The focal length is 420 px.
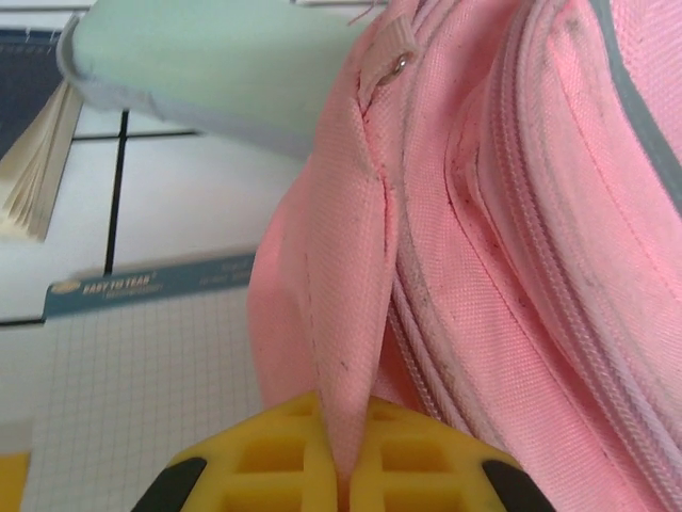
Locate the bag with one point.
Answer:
(512, 267)

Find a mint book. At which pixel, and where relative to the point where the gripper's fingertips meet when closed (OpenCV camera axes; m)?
(203, 64), offset (-0.069, -0.131, 0.115)

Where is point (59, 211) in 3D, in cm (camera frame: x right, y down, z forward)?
(-13.9, -2.3, 20.8)

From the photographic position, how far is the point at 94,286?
7.59 inches

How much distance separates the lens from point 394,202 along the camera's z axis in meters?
0.081

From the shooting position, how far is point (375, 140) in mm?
83

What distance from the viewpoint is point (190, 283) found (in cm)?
19.5

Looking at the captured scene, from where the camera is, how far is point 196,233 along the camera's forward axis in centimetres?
20.7

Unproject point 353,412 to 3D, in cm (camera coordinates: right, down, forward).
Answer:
(0.2, 2.6, 7.1)

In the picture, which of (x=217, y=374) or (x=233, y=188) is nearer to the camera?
(x=217, y=374)

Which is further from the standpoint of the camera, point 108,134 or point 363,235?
point 108,134

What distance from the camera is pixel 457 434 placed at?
0.071 metres

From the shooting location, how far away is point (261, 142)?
0.223 meters

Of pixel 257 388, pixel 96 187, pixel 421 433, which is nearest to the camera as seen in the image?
pixel 421 433

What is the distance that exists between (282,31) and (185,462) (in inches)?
8.32

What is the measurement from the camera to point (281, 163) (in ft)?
0.741

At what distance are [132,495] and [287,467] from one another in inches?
5.06

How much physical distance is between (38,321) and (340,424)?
7.00 inches

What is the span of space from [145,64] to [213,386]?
0.162m
